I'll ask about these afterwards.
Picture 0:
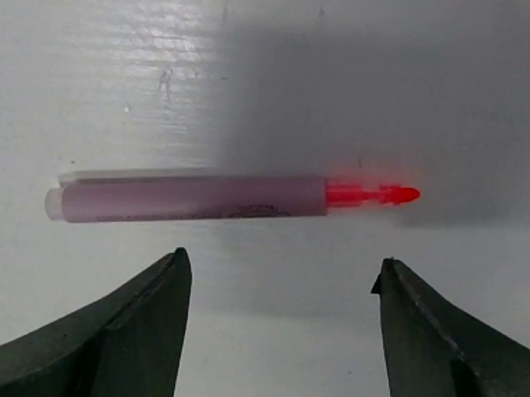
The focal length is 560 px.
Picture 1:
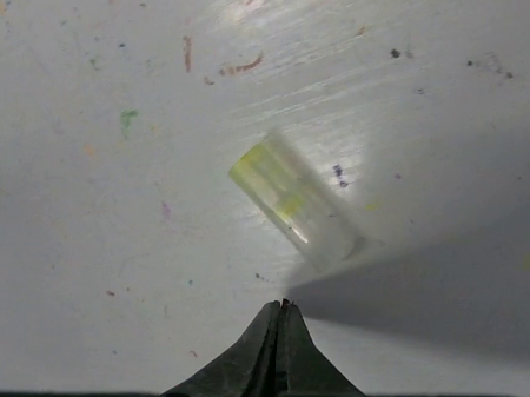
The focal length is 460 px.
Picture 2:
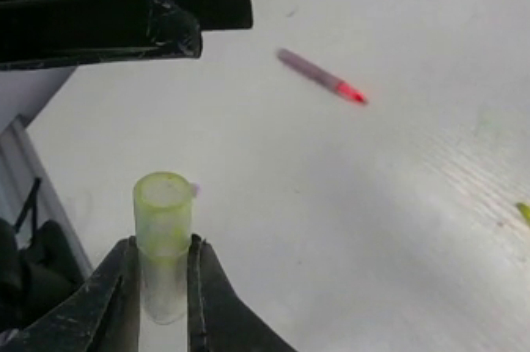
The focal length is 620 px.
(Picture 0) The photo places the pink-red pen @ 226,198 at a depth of 6 inches.
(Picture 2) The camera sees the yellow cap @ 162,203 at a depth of 5 inches.
